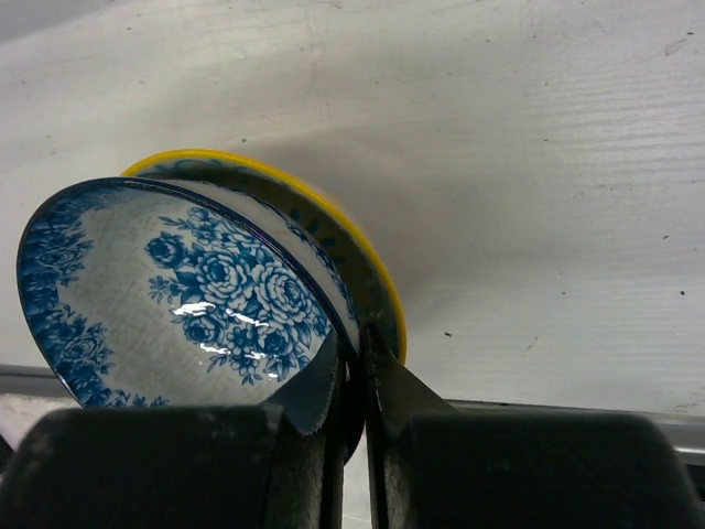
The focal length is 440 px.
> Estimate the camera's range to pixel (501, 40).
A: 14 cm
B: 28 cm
A
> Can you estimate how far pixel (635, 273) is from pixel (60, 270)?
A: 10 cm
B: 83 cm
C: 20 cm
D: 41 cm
C
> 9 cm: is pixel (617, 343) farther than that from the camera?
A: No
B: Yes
B
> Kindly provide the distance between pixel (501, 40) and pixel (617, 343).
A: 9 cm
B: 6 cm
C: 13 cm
C
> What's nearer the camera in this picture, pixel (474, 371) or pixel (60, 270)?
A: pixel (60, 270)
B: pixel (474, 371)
A
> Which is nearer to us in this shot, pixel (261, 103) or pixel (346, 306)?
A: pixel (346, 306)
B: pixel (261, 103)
A
